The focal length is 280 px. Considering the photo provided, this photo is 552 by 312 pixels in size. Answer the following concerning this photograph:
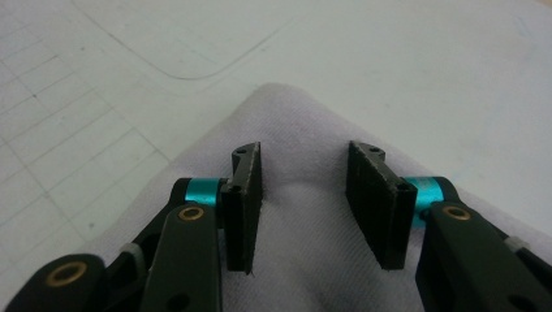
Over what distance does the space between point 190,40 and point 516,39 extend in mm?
215

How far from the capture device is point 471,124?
0.504 ft

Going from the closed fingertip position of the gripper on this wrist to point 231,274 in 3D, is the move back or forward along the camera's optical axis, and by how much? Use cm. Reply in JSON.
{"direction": "back", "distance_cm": 2.1}

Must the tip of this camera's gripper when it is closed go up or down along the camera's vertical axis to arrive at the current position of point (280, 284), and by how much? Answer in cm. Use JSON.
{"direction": "down", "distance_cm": 3.5}

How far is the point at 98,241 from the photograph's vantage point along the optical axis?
105 millimetres

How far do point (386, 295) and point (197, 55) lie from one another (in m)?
0.157

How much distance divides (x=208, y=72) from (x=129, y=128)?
54 mm

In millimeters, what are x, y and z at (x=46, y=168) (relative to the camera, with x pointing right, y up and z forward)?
(-108, -6, 133)

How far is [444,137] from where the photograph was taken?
0.149 metres

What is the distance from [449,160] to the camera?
0.142 meters

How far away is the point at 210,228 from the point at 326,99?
0.115m

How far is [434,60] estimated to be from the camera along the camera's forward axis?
176mm

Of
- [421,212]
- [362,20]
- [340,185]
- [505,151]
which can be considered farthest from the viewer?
[362,20]

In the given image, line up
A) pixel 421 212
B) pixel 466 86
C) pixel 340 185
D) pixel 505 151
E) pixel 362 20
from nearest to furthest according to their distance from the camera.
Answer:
pixel 421 212, pixel 340 185, pixel 505 151, pixel 466 86, pixel 362 20

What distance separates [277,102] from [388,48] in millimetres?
99

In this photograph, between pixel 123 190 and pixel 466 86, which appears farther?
pixel 466 86

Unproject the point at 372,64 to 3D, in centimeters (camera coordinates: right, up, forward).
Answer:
(6.0, 5.6, 17.2)

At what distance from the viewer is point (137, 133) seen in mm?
143

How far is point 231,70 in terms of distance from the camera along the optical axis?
16.6 centimetres

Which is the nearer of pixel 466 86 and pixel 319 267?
pixel 319 267

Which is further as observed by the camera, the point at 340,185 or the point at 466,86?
the point at 466,86

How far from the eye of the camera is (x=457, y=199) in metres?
0.075

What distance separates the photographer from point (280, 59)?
0.172 m

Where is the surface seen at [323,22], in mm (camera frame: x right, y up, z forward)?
(32, 90, 190)

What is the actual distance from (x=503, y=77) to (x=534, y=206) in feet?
0.274

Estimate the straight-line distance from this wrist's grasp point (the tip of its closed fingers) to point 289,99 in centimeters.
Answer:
3.5

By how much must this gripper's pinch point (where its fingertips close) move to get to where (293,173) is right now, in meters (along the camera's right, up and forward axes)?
(-0.002, -0.001, 0.001)
